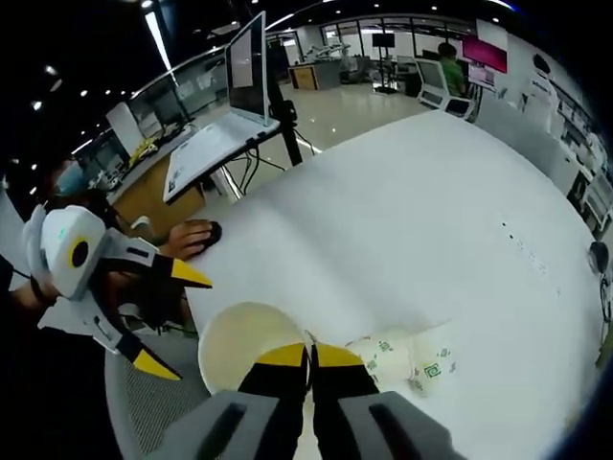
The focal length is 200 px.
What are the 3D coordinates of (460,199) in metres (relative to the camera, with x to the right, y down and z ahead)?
(0.332, -0.100, 0.341)

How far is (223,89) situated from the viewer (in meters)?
3.995

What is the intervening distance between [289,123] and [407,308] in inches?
19.81

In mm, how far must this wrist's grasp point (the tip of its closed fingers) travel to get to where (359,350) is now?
96

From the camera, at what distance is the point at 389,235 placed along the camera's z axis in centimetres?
32.8

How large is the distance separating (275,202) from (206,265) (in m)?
0.201

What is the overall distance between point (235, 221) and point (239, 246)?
3.06 inches

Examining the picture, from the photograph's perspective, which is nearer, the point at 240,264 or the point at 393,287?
the point at 393,287

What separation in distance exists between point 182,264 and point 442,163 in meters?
0.589

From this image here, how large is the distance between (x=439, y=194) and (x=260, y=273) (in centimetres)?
39.9

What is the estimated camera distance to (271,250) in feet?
1.180

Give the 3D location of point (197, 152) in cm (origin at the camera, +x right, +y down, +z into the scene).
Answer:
(-25.4, -21.4, 37.9)

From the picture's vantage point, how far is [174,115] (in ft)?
12.232

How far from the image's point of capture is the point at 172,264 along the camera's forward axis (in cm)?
16.0

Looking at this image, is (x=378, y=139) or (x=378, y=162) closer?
(x=378, y=162)

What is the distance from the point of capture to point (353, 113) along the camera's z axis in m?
2.387

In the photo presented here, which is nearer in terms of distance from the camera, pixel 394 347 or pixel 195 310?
pixel 394 347

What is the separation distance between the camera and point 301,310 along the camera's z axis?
0.285m

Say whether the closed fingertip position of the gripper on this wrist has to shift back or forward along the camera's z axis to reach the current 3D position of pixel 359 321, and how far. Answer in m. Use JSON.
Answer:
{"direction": "forward", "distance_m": 0.132}

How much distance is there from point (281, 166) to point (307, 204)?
1.633 meters

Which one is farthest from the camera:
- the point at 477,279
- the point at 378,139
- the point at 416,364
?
the point at 378,139

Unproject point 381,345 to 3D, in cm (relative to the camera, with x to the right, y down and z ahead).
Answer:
(7.7, 10.5, 18.4)

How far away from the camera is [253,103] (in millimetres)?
328

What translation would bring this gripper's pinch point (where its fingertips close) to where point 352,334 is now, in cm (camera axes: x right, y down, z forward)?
(4.9, 6.6, 12.3)

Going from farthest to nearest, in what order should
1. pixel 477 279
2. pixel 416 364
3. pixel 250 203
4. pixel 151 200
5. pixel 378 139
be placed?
pixel 151 200, pixel 378 139, pixel 250 203, pixel 477 279, pixel 416 364

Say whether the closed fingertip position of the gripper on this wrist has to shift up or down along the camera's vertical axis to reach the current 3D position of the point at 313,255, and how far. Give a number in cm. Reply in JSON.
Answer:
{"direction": "up", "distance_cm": 3.9}

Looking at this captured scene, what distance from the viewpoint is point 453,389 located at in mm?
167
